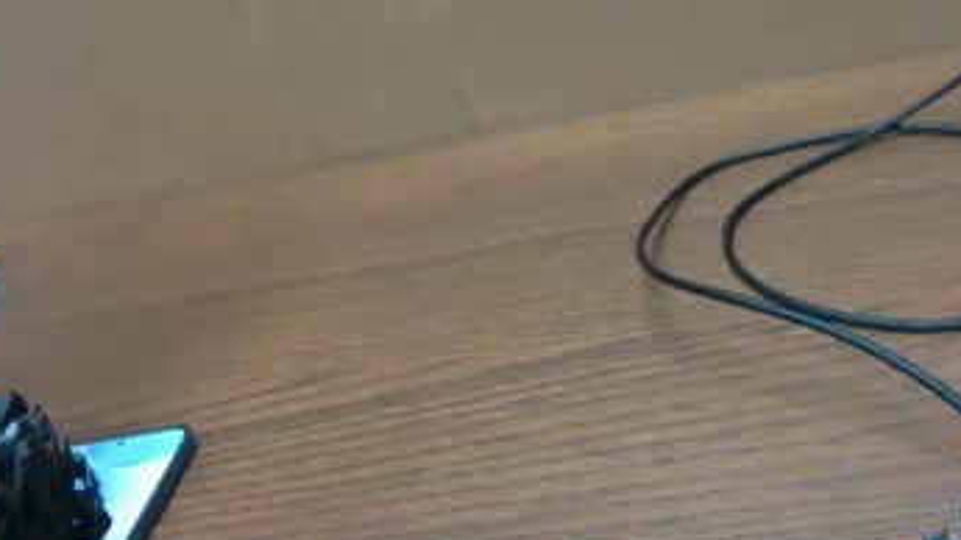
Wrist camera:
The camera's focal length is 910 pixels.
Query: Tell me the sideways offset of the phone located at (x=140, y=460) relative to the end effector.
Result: left 17.9 cm
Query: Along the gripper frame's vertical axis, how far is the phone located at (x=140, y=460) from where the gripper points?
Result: down 23.0 cm
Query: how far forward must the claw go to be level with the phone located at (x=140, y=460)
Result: 23.8 cm
